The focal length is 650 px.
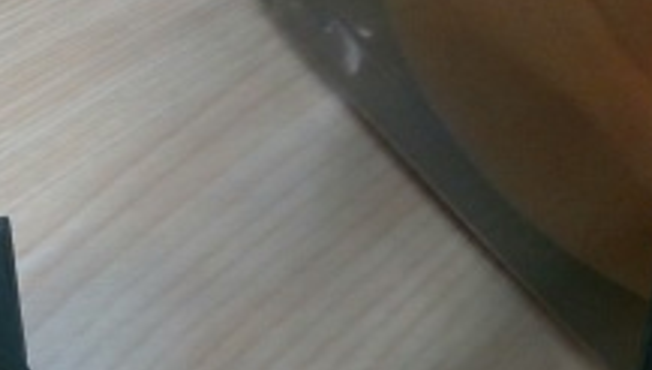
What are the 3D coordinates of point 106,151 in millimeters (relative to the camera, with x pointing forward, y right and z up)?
(155, -53, 8)

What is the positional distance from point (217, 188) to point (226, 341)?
0.04m

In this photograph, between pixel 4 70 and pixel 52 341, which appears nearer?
pixel 52 341

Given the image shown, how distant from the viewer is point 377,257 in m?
0.15

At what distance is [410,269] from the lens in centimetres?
14.8

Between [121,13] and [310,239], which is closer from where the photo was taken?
[310,239]

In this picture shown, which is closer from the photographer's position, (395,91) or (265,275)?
(265,275)

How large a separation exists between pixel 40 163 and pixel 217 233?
4.6 cm

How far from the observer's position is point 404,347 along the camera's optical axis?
13.8cm

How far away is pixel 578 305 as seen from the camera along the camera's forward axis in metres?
0.14

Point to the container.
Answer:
(473, 136)

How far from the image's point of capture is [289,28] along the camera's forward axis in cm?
18.2

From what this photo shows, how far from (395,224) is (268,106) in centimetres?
4.4

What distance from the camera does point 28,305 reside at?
133 millimetres

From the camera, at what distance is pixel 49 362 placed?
5.00 inches

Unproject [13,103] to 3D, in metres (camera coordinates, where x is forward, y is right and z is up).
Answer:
(0.159, -0.079, 0.020)

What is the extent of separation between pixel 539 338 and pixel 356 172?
55 mm

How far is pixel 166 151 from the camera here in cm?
15.7
